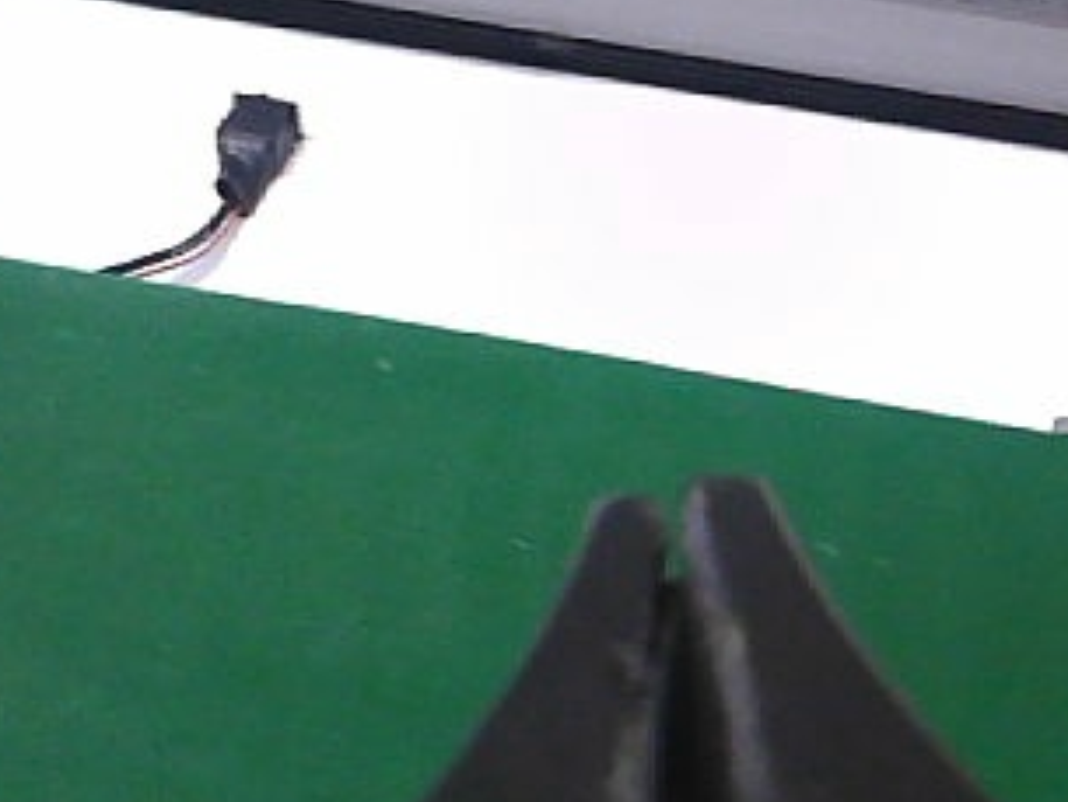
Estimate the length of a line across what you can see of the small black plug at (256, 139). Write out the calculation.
Real span: about 3.5 cm
Endpoints: (225, 197), (279, 99)
Apparent span = sqrt((279 - 225)^2 + (197 - 99)^2) = 112 px
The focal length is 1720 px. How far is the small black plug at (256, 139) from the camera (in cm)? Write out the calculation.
Distance = focal length * real span / apparent span = 1720 * 3.5 / 112 = 53.8 cm
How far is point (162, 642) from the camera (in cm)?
32.6
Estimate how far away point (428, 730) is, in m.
0.32
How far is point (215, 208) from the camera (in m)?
0.51
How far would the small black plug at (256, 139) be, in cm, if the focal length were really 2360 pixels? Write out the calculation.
Distance = focal length * real span / apparent span = 2360 * 3.5 / 112 = 73.8 cm
